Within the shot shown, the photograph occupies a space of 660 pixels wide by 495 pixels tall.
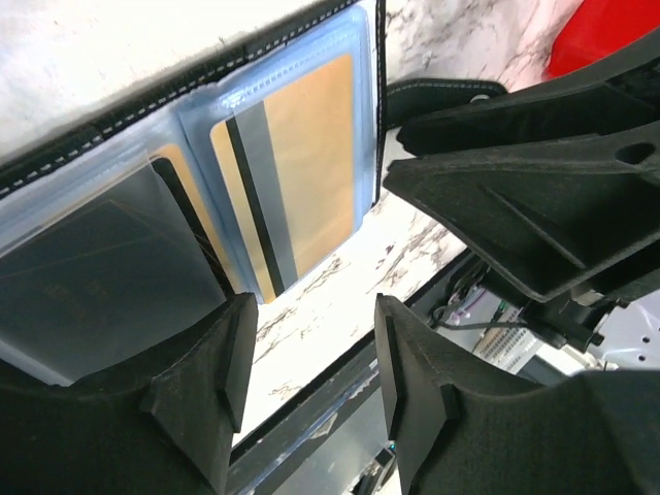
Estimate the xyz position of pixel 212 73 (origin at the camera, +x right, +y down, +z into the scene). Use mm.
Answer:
(-31, -46, 104)

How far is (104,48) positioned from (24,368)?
82mm

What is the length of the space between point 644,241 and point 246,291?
0.136m

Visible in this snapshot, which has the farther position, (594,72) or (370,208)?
(370,208)

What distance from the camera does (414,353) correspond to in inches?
3.58

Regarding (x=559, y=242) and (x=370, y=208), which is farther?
(x=370, y=208)

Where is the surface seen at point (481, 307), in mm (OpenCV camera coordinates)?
(222, 83, 607)

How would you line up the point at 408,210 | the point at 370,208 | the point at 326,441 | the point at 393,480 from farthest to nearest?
1. the point at 393,480
2. the point at 326,441
3. the point at 408,210
4. the point at 370,208

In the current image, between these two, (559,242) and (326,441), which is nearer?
(559,242)

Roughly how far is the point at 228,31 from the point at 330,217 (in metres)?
0.082

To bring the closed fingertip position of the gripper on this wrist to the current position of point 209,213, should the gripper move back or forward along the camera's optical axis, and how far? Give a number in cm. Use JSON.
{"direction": "back", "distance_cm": 3.0}

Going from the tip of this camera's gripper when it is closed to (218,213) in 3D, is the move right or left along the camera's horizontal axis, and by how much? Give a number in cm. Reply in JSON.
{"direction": "left", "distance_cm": 2.8}

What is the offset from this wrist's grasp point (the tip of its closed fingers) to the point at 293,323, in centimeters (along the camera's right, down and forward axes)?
(-1.5, 2.0, 7.3)

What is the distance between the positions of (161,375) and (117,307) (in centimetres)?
5.3

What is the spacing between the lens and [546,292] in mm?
158

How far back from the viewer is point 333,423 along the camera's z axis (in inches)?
15.55

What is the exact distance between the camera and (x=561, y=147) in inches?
5.13

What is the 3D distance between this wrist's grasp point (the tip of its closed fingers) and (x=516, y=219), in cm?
8.2

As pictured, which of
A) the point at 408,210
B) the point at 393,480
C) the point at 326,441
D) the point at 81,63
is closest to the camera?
the point at 81,63

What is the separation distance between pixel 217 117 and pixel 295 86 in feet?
0.088

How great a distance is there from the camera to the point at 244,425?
9.88 inches

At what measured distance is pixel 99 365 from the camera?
0.123m

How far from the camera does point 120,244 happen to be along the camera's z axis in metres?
0.104

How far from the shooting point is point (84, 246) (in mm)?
97

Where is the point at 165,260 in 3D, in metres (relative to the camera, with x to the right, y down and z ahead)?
(-0.049, 0.002, 0.118)

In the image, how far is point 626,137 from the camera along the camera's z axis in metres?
0.121
